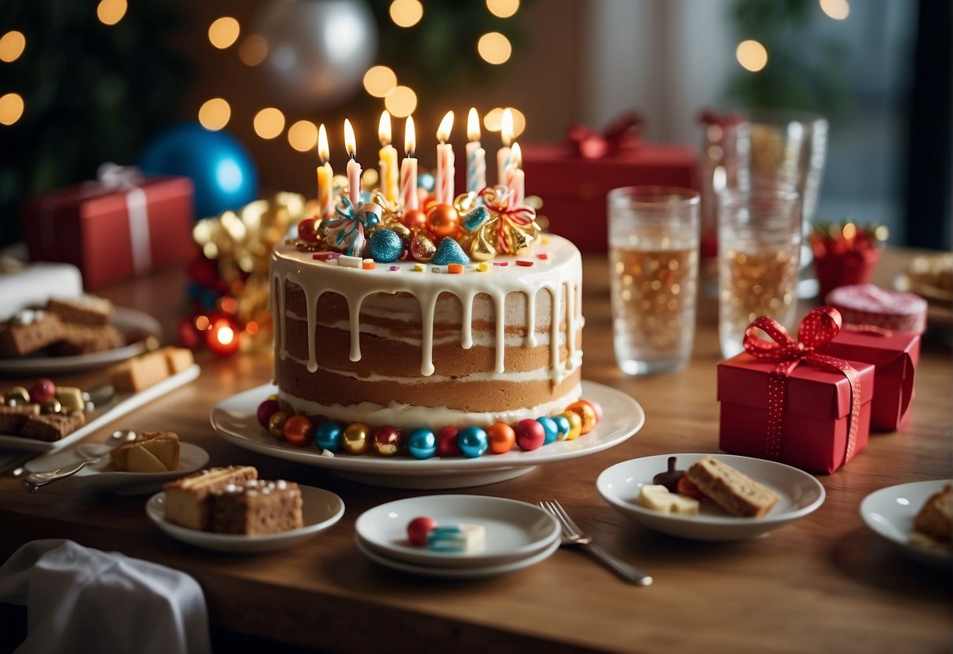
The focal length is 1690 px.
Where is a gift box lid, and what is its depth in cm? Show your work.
Pixel: (800, 386)
Opposite edges: (717, 380), (872, 394)
Size in the image = sqrt((872 - 717)^2 + (394 - 380)^2) = 156 px
Real size ≈ 10.6 cm
Depth = focal length * real size / size in the image = 1690 * 10.6 / 156 = 114.8 cm
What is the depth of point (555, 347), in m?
1.134
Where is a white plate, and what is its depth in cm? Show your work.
Pixel: (429, 469)
Opposite edges: (231, 442), (643, 424)
Size in the image = sqrt((643 - 231)^2 + (442 - 424)^2) = 412 px
Real size ≈ 27.5 cm
Depth = focal length * real size / size in the image = 1690 * 27.5 / 412 = 112.8 cm
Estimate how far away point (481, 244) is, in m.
1.139
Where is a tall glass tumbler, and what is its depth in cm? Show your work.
Pixel: (654, 276)
Opposite edges: (650, 372), (654, 186)
Size in the image = sqrt((654 - 650)^2 + (372 - 186)^2) = 186 px
Real size ≈ 15.3 cm
Depth = focal length * real size / size in the image = 1690 * 15.3 / 186 = 139.0 cm
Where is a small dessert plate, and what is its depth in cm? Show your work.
Pixel: (710, 515)
Opposite edges: (599, 492), (822, 501)
Size in the image = sqrt((822 - 599)^2 + (501 - 492)^2) = 223 px
Real size ≈ 14.1 cm
Depth = focal length * real size / size in the image = 1690 * 14.1 / 223 = 106.9 cm
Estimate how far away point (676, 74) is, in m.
2.480
